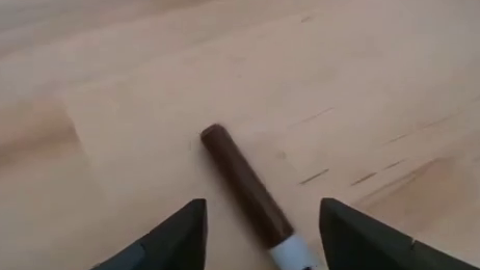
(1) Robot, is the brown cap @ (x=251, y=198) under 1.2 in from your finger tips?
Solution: Yes
